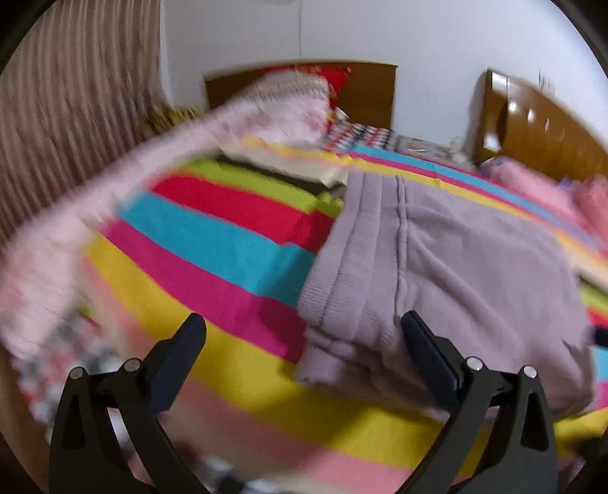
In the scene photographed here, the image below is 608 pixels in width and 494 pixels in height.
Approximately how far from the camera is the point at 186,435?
0.11 metres

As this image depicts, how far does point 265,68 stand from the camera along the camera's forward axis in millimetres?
1329

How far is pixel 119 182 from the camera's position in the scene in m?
0.50

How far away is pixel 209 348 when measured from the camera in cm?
16.9

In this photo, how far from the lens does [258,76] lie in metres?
1.38

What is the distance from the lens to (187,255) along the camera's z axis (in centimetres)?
25.3

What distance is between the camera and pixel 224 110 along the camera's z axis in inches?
48.06

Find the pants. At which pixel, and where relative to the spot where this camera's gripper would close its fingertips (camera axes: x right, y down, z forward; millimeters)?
(437,262), offset (100, -26, 26)

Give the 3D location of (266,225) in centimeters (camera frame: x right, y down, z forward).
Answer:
(-4.5, -3.0, 27.7)

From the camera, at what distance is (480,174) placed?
1.08 meters

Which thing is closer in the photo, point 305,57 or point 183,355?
point 183,355

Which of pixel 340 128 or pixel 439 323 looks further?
pixel 340 128

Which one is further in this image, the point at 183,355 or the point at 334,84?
the point at 334,84

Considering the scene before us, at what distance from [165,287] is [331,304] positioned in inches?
7.39

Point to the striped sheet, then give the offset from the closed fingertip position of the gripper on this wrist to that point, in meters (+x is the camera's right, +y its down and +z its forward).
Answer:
(213, 243), offset (-0.106, -0.043, 0.132)

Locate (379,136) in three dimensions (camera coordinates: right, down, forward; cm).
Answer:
(44.1, -67.2, 122.3)

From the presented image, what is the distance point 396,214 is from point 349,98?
4.932ft

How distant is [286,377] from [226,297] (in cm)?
9.7
